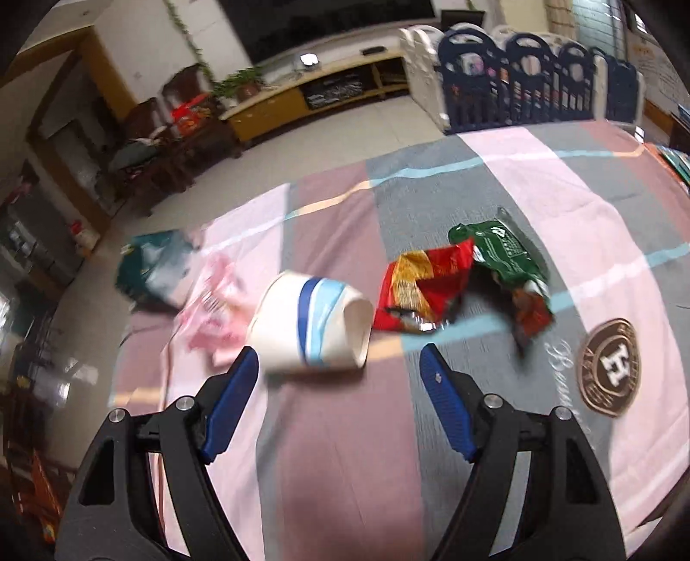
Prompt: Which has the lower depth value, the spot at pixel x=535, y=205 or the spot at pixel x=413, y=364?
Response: The spot at pixel x=413, y=364, it seems.

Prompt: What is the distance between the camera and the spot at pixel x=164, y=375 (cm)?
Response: The depth is 24.7 cm.

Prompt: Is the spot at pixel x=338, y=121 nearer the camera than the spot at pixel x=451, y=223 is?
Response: nope

